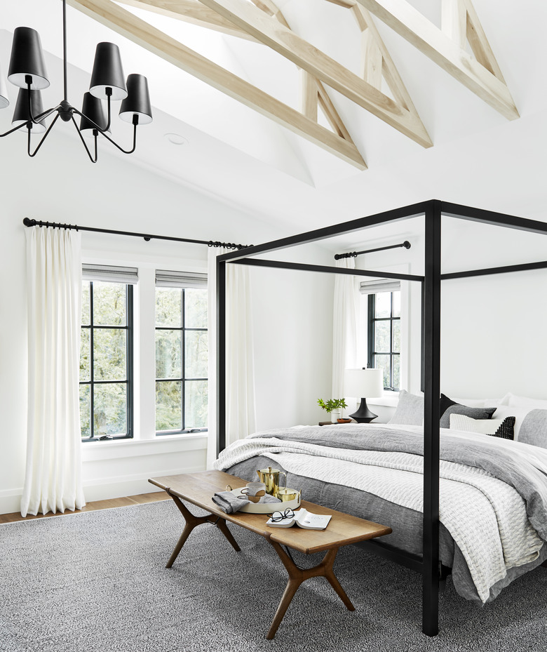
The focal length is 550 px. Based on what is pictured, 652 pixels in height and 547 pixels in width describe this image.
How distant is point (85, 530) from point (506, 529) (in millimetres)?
2732

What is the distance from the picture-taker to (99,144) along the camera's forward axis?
4.55 m

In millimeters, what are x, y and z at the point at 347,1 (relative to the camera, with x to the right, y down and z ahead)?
(406, -1782, 3018)

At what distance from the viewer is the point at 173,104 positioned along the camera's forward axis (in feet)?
11.9

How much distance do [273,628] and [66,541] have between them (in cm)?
185

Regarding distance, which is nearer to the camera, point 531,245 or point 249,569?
point 249,569

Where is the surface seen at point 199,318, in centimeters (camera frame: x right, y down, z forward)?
(-70, -7, 519)

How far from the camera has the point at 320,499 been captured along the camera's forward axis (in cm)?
294

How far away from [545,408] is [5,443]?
3.95 m

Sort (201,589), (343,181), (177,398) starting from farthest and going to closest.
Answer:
(177,398) > (343,181) > (201,589)

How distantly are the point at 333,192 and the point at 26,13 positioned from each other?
2373 mm

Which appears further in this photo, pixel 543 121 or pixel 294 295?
pixel 294 295

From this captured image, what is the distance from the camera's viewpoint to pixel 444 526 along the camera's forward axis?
7.63ft

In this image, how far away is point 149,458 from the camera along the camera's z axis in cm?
484

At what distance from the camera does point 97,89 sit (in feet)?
7.34

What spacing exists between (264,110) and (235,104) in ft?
1.89

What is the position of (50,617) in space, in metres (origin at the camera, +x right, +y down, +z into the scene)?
(-1.02, 1.33, 2.51)

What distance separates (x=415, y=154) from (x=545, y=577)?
260 cm

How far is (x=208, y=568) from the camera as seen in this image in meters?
3.04

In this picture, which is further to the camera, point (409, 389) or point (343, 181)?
point (409, 389)

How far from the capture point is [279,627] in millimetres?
2391

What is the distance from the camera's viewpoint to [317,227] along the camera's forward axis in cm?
527

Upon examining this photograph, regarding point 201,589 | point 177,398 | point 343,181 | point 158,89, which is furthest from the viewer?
point 177,398
